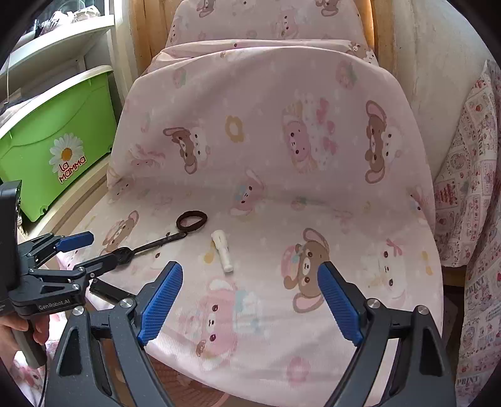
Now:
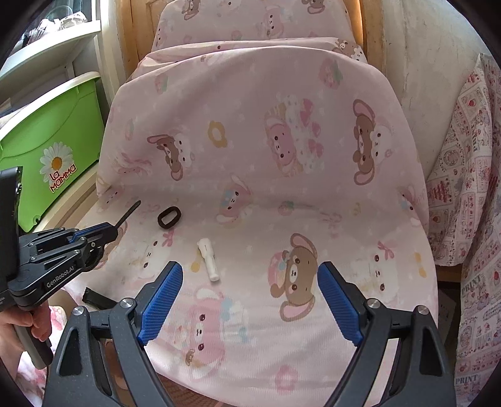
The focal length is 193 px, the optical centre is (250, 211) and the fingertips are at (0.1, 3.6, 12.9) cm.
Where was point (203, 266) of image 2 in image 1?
[217, 257]
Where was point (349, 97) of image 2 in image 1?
[363, 98]
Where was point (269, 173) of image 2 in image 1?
[284, 169]
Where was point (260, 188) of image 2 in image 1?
[274, 183]
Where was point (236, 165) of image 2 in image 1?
[251, 160]
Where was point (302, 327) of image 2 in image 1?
[314, 319]
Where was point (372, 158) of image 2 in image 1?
[382, 158]
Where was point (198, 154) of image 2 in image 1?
[213, 147]
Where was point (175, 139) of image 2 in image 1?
[191, 132]
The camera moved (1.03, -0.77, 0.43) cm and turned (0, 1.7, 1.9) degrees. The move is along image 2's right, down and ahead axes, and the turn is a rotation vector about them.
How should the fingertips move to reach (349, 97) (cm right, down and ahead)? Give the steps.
Match in image 1: (363, 98)
Lens distortion: too large to triangulate
Depth ≈ 15.2 cm
Right of the camera ≈ 10.1 cm
Down from the camera ≈ -11.6 cm
From the fingertips = (right, down, depth) − fingertips = (10.1, -11.6, 15.2) − (0.1, 3.6, 12.9) = (10.0, -15.2, 2.3) cm
Between the fingers? no
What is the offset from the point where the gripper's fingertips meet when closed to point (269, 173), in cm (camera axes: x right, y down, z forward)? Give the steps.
Match in image 1: (284, 169)
Lens distortion: small
Corrected for the turn = (284, 169) rotated by (0, -1.7, -1.9) degrees = (277, 168)
Parallax in x = 277 − 269 = 8 px, too small to triangulate
Depth ≈ 23.2 cm
Right of the camera = (x − centre x) × depth ÷ focal length = (269 − 250) × 23.2 ÷ 193 = 2.3 cm
Down from the camera = (y − centre y) × depth ÷ focal length = (173 − 211) × 23.2 ÷ 193 = -4.6 cm
From the fingertips = (right, down, depth) − fingertips = (2.3, -4.6, 23.2) − (0.1, 3.6, 12.9) = (2.2, -8.2, 10.3) cm
Between the fingers? no
